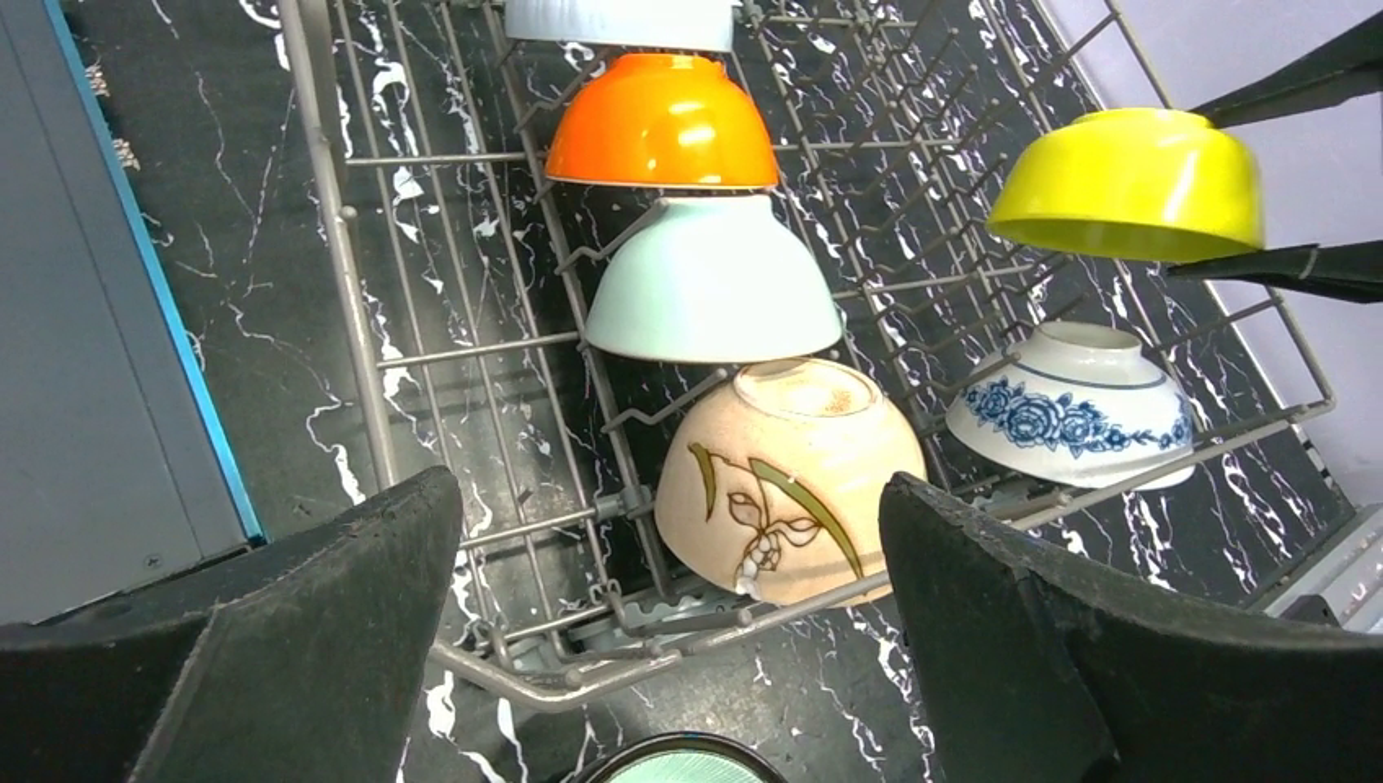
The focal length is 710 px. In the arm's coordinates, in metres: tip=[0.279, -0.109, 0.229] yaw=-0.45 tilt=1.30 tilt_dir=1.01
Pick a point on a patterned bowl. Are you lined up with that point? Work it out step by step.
Patterned bowl: at (1078, 416)
Where the gripper would land if lowered vertically: (495, 598)
Gap right in the image ≈ 0.233 m
Gap up in the image ≈ 0.077 m
Image right, in the arm's axes = (cos(yaw), sin(yaw)) = (cos(-0.45), sin(-0.45)) = (0.900, -0.435)
Image up, in the arm's axes = (-sin(yaw), cos(yaw)) = (0.435, 0.900)
Move = gap right × image right + gap up × image up = 0.233 × (0.900, -0.435) + 0.077 × (0.435, 0.900) = (0.243, -0.032) m
New position = tip + move = (0.279, -0.109) + (0.243, -0.032) = (0.522, -0.141) m
Length of the move = √(0.243² + (-0.032)²) = 0.245 m
Lined up (within 0.02 m)? 0.245 ≥ 0.02, so no
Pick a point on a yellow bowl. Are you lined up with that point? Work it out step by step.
Yellow bowl: at (1131, 186)
Where the gripper would land if lowered vertically: (495, 598)
Gap right in the image ≈ 0.199 m
Gap up in the image ≈ 0.145 m
Image right, in the arm's axes = (cos(yaw), sin(yaw)) = (cos(-0.45), sin(-0.45)) = (0.900, -0.435)
Image up, in the arm's axes = (-sin(yaw), cos(yaw)) = (0.435, 0.900)
Move = gap right × image right + gap up × image up = 0.199 × (0.900, -0.435) + 0.145 × (0.435, 0.900) = (0.242, 0.044) m
New position = tip + move = (0.279, -0.109) + (0.242, 0.044) = (0.521, -0.065) m
Length of the move = √(0.242² + 0.044²) = 0.246 m
Lined up (within 0.02 m)? 0.246 ≥ 0.02, so no
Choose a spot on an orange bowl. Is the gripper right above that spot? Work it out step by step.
Orange bowl: at (659, 129)
Where the gripper would land if lowered vertically: (495, 598)
Gap right in the image ≈ 0.031 m
Gap up in the image ≈ 0.187 m
Image right, in the arm's axes = (cos(yaw), sin(yaw)) = (cos(-0.45), sin(-0.45)) = (0.900, -0.435)
Image up, in the arm's axes = (-sin(yaw), cos(yaw)) = (0.435, 0.900)
Move = gap right × image right + gap up × image up = 0.031 × (0.900, -0.435) + 0.187 × (0.435, 0.900) = (0.109, 0.155) m
New position = tip + move = (0.279, -0.109) + (0.109, 0.155) = (0.388, 0.046) m
Length of the move = √(0.109² + 0.155²) = 0.189 m
Lined up (within 0.02 m)? 0.189 ≥ 0.02, so no
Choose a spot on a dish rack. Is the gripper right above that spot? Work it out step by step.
Dish rack: at (468, 245)
Where the gripper would land if lowered vertically: (495, 598)
Gap right in the image ≈ -0.035 m
Gap up in the image ≈ 0.187 m
Image right, in the arm's axes = (cos(yaw), sin(yaw)) = (cos(-0.45), sin(-0.45)) = (0.900, -0.435)
Image up, in the arm's axes = (-sin(yaw), cos(yaw)) = (0.435, 0.900)
Move = gap right × image right + gap up × image up = -0.035 × (0.900, -0.435) + 0.187 × (0.435, 0.900) = (0.050, 0.184) m
New position = tip + move = (0.279, -0.109) + (0.050, 0.184) = (0.329, 0.075) m
Length of the move = √(0.050² + 0.184²) = 0.191 m
Lined up (within 0.02 m)? 0.191 ≥ 0.02, so no
